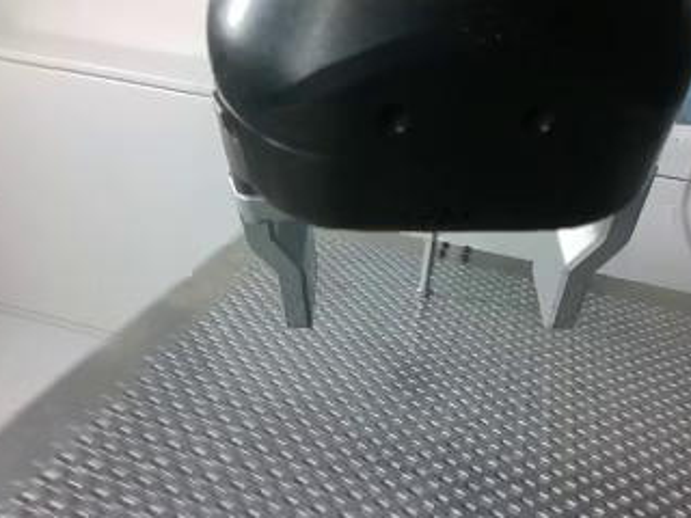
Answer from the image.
Q1. Along the viewing direction, how far away is the surface at (173,439)?
A1. Its depth is about 49.7 centimetres.

Q2. Camera-to-surface at (305,350) range?
A2. Depth: 61.9 centimetres.

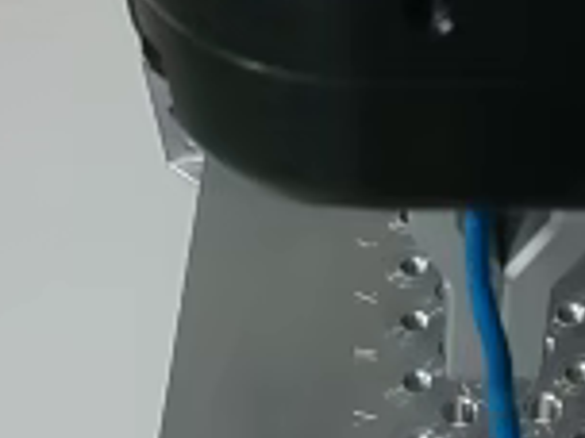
Q3. Along the viewing direction, how far away is the surface at (21,40)?
A3. Its depth is about 48.7 centimetres.

Q4. Camera-to-surface at (186,386) range?
A4. Depth: 29.1 centimetres.

